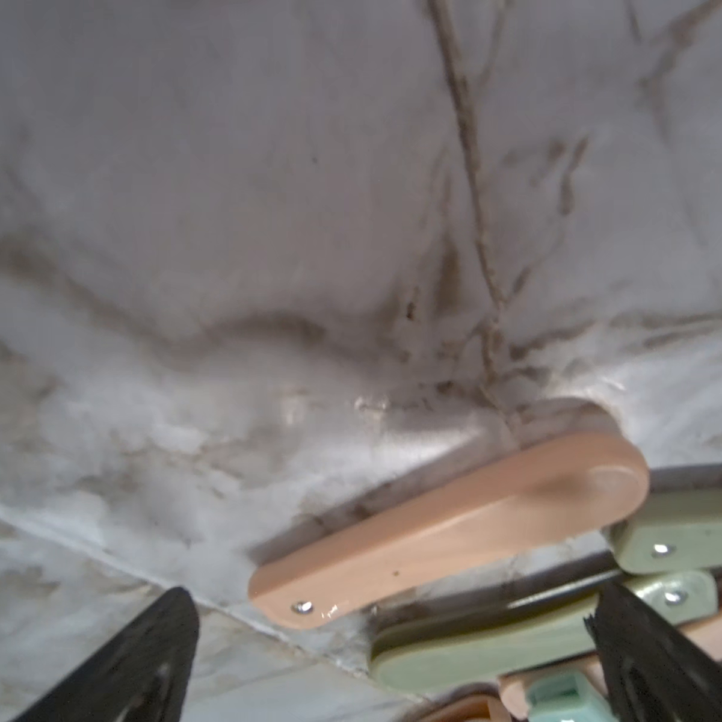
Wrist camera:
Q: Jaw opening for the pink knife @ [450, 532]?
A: 2.2 cm.
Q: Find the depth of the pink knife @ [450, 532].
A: 9.1 cm.
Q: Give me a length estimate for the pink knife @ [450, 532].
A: 9.8 cm.
